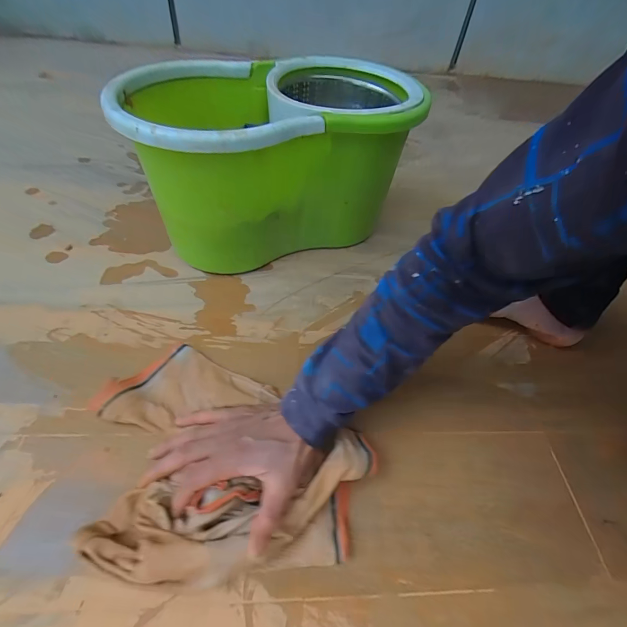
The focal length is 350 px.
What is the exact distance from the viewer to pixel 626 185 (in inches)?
6.90

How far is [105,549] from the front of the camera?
298 mm

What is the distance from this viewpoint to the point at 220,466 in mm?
327

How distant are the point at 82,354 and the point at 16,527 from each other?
7.47 inches

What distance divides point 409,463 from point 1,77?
5.004 feet

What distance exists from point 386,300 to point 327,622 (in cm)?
28.9

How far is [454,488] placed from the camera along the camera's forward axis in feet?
1.25

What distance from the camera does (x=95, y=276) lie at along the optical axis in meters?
0.54

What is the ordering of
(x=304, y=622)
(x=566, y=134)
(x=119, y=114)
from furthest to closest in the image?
(x=119, y=114) > (x=304, y=622) > (x=566, y=134)

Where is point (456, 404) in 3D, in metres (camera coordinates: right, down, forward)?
(0.185, 0.118, 0.448)

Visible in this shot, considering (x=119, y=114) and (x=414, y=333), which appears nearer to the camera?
(x=414, y=333)

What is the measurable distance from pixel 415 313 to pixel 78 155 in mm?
823

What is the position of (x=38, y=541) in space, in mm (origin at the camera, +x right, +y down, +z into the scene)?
(-256, 212, 322)

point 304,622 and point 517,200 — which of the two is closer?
point 517,200

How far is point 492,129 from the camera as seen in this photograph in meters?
1.03

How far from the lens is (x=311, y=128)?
0.42 m

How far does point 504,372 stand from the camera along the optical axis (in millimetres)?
485

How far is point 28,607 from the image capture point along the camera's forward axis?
29.3 centimetres

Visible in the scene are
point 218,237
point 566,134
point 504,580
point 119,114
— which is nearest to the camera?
point 566,134

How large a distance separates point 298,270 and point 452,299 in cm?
30.7

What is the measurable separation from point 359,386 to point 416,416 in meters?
0.14

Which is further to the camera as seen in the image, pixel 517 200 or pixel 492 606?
pixel 492 606

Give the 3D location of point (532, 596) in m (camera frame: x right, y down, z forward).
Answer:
(0.207, 0.267, 0.327)
